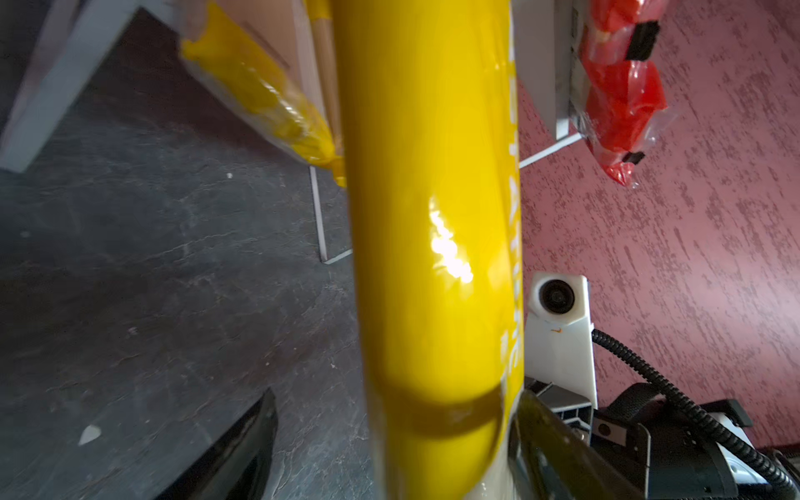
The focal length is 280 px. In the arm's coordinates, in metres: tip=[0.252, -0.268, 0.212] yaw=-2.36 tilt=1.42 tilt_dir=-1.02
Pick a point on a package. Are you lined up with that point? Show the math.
Package: pixel (432, 216)
Where the gripper would land if it went straight down: (116, 479)
Error right in the image ≈ -0.051 m (as if seen from straight overhead; perspective puts the point's pixel right of the landing spot)
Error up in the image ≈ 0.013 m
Image right, in the arm's axes = (cos(yaw), sin(yaw)) = (cos(-2.36), sin(-2.36)) = (-0.710, -0.704)
Image up, in the arm's axes = (-sin(yaw), cos(yaw)) = (0.704, -0.710)
Move = error right × image right + error up × image up = -0.051 × (-0.710, -0.704) + 0.013 × (0.704, -0.710) = (0.045, 0.027) m
New position = tip + move = (0.252, -0.268) + (0.045, 0.027) = (0.297, -0.241) m
Distance to move = √(0.045² + 0.027²) = 0.052 m
Lined up (within 0.02 m)? 0.052 ≥ 0.02, so no
